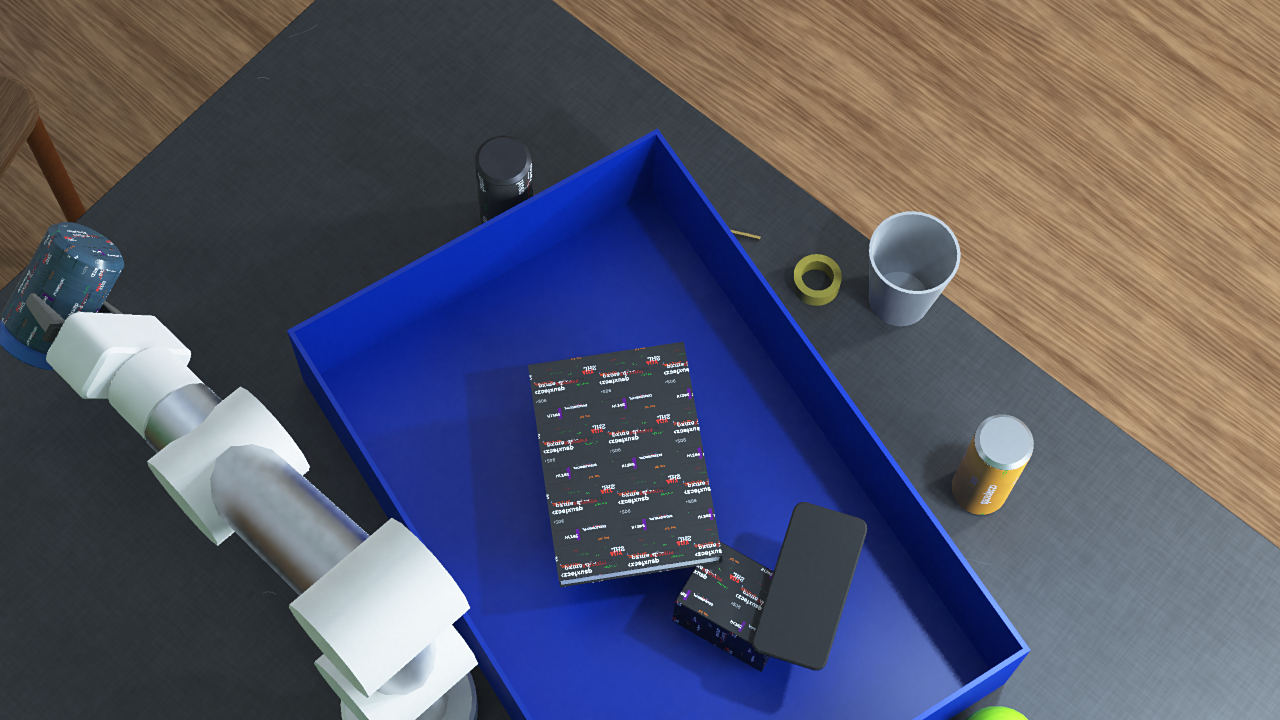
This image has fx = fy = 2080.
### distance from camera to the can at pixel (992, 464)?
6.1 feet.

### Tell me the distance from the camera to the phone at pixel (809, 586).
6.1 feet.

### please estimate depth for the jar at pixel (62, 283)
6.0 feet.

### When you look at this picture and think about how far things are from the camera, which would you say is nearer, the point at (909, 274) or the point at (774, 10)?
The point at (909, 274).

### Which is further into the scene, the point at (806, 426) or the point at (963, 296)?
The point at (963, 296).

